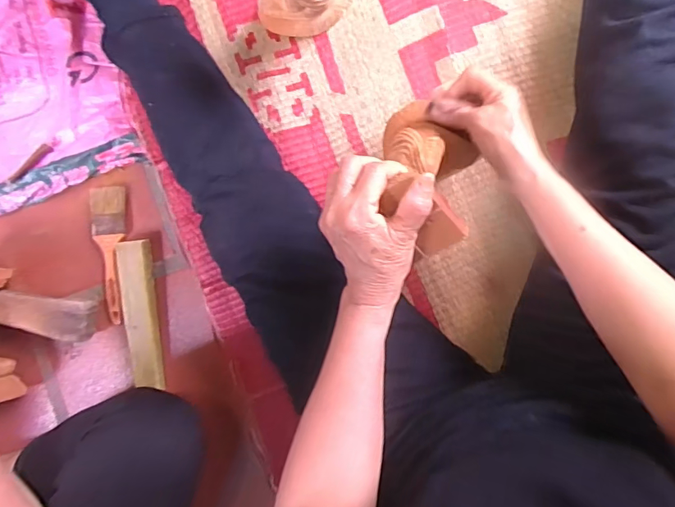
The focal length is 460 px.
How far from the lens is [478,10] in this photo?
50.7 centimetres

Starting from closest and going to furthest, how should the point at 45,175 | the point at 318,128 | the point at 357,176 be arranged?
the point at 357,176, the point at 318,128, the point at 45,175

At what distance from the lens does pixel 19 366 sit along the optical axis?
26.55 inches

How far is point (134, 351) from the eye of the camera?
640mm

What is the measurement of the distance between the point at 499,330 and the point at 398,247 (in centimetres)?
25.7

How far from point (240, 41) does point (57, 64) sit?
0.804ft

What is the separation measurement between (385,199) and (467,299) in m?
0.24

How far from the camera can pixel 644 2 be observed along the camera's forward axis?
391 millimetres

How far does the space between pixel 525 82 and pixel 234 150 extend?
346 mm

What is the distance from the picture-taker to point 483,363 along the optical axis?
554 millimetres

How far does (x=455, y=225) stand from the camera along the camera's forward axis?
0.37 m

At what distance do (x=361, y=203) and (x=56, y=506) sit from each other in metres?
0.46

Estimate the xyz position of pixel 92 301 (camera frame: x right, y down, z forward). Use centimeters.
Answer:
(-31.2, 5.7, 65.1)

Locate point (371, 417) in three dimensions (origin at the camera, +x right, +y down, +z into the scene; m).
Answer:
(0.033, 0.136, 0.405)

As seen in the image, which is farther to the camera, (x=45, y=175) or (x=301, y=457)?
(x=45, y=175)

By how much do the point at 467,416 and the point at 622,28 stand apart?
1.300ft

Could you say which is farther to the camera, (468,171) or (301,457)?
(468,171)

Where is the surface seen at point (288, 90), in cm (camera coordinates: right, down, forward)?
(-5.9, -20.6, 57.0)

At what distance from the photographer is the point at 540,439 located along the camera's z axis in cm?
34.7

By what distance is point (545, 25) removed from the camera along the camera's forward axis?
1.609 ft

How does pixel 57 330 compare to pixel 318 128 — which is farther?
pixel 57 330

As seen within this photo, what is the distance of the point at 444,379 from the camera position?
0.47 m

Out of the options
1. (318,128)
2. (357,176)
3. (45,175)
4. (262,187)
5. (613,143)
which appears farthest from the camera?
(45,175)
